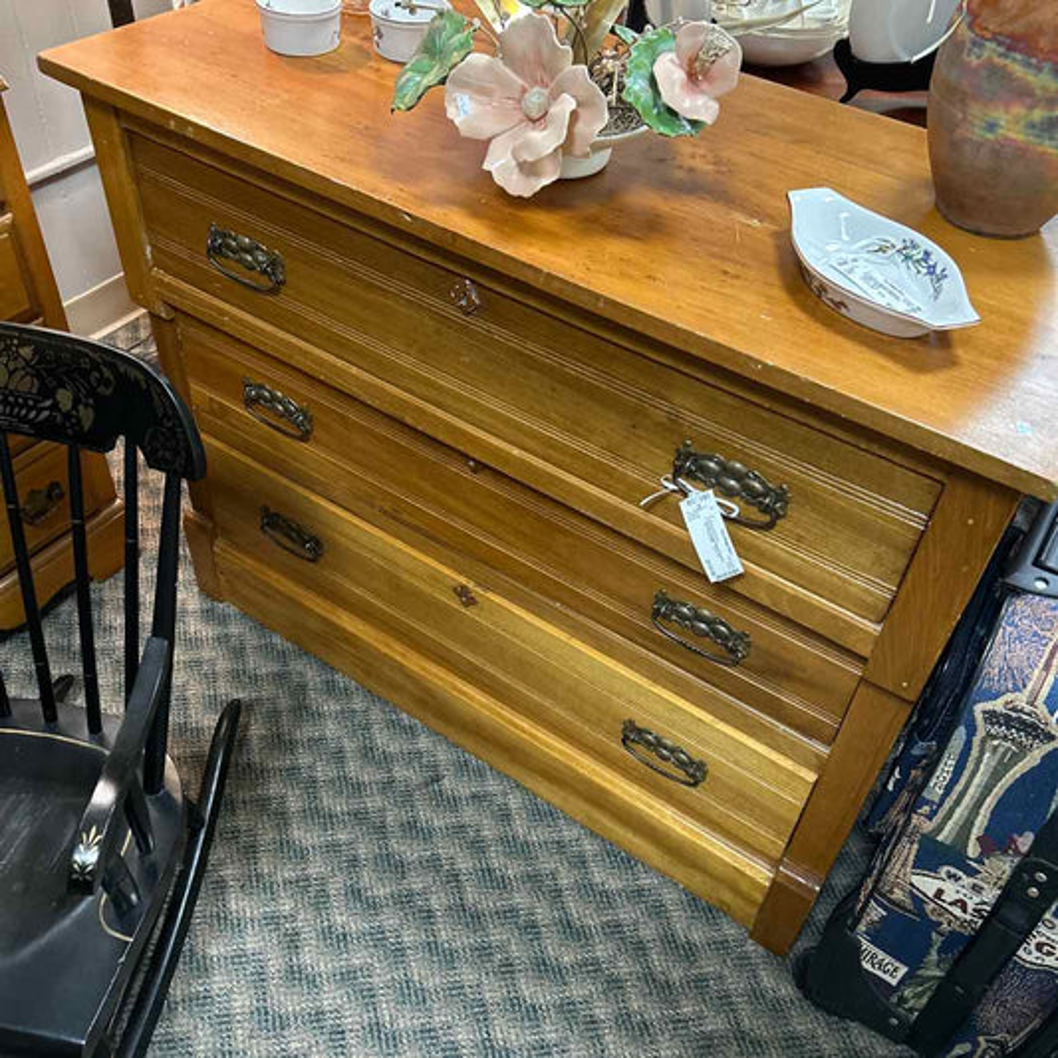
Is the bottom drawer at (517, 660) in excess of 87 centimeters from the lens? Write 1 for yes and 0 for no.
1
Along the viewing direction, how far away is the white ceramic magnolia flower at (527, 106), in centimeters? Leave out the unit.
145
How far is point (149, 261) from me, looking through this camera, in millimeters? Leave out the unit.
1834
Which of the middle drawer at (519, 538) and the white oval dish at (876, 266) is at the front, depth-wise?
white oval dish
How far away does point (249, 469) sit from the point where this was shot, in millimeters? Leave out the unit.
1980
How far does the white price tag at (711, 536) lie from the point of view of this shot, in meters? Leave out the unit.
1.53
